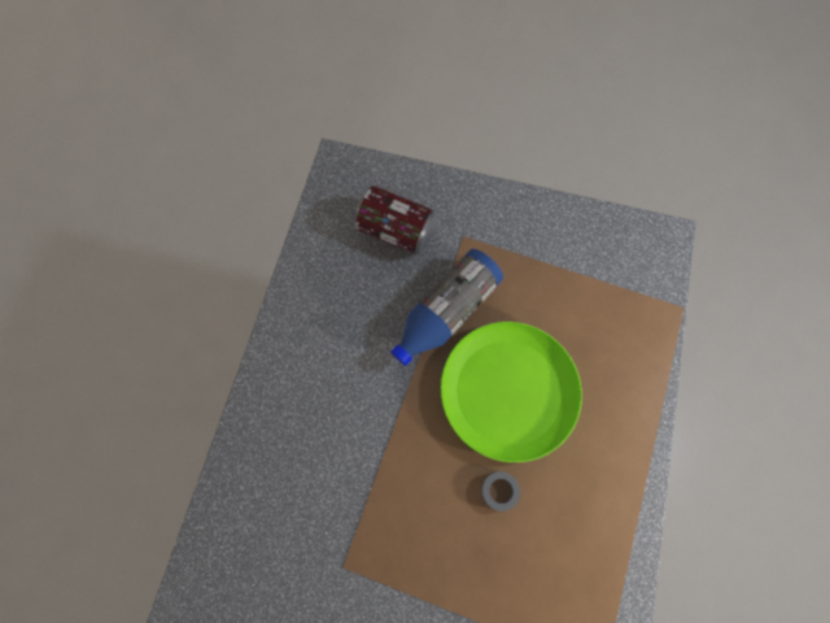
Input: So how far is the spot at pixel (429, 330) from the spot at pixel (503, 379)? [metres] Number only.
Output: 0.136
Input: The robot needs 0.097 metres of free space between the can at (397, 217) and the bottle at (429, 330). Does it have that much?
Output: no
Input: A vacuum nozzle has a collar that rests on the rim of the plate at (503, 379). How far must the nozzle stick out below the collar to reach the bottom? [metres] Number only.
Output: 0.023
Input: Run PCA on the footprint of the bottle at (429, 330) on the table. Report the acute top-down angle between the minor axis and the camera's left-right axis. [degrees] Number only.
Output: 43
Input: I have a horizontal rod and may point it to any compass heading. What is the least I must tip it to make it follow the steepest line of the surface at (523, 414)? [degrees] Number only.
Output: 0
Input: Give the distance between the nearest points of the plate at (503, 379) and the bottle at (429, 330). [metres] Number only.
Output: 0.015
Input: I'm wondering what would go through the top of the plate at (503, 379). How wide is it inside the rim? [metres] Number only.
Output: 0.194
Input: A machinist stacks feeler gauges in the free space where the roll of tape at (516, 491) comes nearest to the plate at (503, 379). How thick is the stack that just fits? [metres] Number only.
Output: 0.014
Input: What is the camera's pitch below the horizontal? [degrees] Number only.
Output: 72
